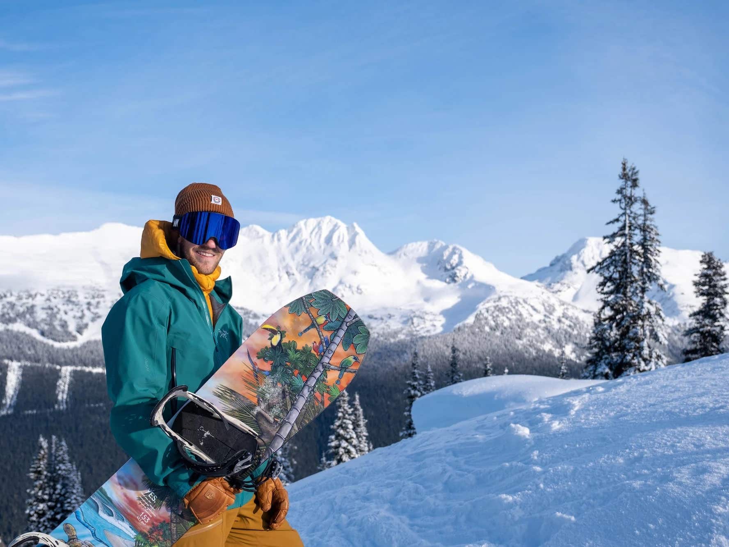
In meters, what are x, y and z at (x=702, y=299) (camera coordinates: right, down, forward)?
(20.81, 1.60, 32.93)

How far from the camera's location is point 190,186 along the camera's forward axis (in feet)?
9.86

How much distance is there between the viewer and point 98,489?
2.67 meters

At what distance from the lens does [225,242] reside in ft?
9.68

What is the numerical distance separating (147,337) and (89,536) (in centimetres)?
109

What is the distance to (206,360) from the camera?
9.18ft

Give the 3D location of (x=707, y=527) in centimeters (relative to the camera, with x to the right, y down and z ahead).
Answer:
(261, 193, 407)

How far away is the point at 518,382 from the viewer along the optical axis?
13.6m

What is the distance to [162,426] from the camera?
2348mm

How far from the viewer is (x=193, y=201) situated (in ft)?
9.55

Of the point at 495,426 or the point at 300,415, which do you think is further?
the point at 495,426

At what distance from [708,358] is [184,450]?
11.9m

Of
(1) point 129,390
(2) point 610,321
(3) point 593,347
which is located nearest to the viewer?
(1) point 129,390

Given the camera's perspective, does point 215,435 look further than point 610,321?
No

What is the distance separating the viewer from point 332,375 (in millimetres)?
3720

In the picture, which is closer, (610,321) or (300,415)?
(300,415)

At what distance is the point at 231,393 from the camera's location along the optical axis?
304 centimetres

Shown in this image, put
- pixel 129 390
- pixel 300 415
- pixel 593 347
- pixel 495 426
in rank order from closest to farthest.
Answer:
pixel 129 390 < pixel 300 415 < pixel 495 426 < pixel 593 347

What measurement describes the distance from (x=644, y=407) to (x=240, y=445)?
6.77m

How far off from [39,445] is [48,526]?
4.27m

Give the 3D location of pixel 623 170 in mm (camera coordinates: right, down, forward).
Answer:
(12559, -4969, 25872)

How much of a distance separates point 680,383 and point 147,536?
8715mm

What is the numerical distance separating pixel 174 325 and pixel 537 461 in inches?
215
